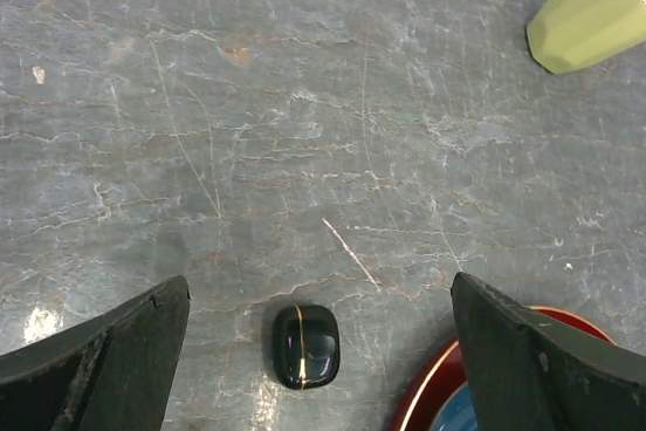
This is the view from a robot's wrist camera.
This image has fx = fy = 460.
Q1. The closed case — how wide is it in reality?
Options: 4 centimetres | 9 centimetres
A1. 4 centimetres

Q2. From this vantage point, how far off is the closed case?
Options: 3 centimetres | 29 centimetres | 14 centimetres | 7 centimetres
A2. 29 centimetres

